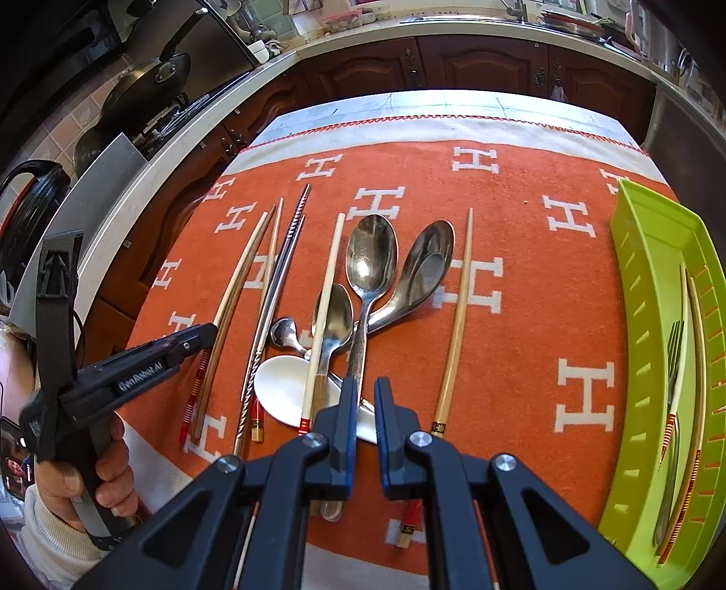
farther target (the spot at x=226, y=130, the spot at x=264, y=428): the spot at x=226, y=130
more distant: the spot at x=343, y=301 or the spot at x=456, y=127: the spot at x=456, y=127
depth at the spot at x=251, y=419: 7 in
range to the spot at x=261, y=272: 9 in
